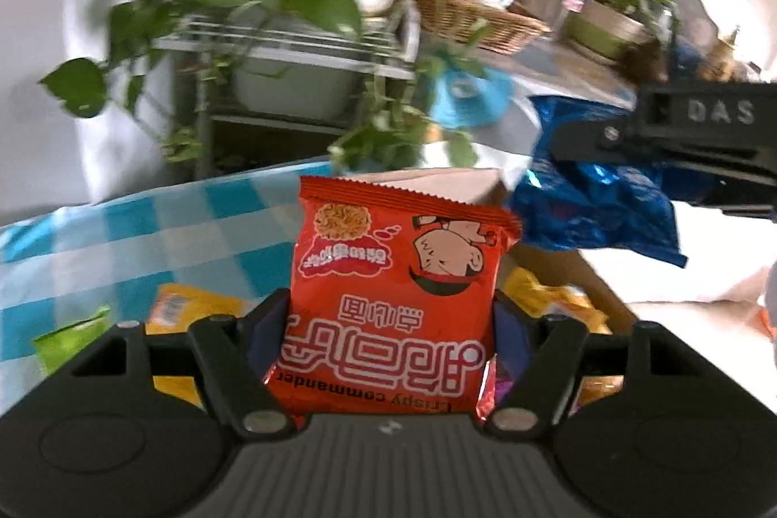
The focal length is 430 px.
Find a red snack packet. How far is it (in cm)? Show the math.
Pixel: (393, 282)
Endpoints: (291, 291), (491, 324)
Apparent size = √((491 - 291)² + (324 - 291)²) = 203 px
Physical size ≈ 6.6 cm
Distance from the camera = focal length × physical size / apparent size = 430 × 6.6 / 203 = 14.0 cm
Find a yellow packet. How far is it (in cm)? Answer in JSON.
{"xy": [181, 305], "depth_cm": 26.6}
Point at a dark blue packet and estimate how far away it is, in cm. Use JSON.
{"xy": [567, 205], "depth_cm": 16.8}
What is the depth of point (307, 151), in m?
0.82
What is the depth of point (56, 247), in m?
0.30
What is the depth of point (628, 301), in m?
0.81
